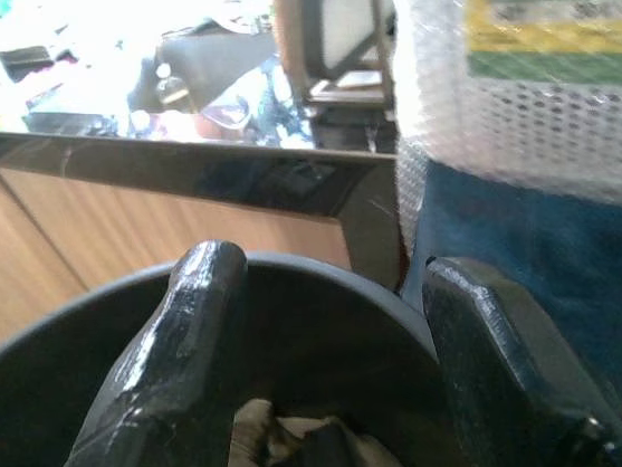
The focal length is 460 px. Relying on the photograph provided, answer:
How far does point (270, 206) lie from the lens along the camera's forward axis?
22.68 inches

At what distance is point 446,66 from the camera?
0.228m

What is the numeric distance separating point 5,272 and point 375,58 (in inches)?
36.40

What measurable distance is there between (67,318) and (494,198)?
10.30 inches

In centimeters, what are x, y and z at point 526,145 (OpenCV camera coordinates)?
(11.1, -4.5, 23.5)

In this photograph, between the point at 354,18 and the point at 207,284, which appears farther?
the point at 354,18

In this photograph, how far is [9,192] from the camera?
93.7 centimetres

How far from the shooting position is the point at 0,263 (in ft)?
3.143

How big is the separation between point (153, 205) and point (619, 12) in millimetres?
693

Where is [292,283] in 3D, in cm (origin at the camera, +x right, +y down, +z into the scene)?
(-1.0, 2.6, 23.5)

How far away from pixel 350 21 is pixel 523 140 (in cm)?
24.0

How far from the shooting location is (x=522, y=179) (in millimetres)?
252

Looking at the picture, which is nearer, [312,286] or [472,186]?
[312,286]

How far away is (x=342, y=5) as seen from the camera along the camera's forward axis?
39.0 centimetres

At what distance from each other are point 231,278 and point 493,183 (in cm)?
22.7

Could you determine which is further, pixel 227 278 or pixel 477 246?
pixel 477 246

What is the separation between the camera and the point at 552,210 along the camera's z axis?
0.257m

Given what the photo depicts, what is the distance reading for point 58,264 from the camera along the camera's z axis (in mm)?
1017

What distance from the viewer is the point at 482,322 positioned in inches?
2.92

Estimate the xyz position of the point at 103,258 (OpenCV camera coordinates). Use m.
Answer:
(-0.434, 0.053, 0.935)

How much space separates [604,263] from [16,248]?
107.3 centimetres

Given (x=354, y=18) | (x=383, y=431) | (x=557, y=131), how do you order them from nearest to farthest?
(x=557, y=131), (x=383, y=431), (x=354, y=18)

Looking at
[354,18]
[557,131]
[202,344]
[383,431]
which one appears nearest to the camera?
[202,344]
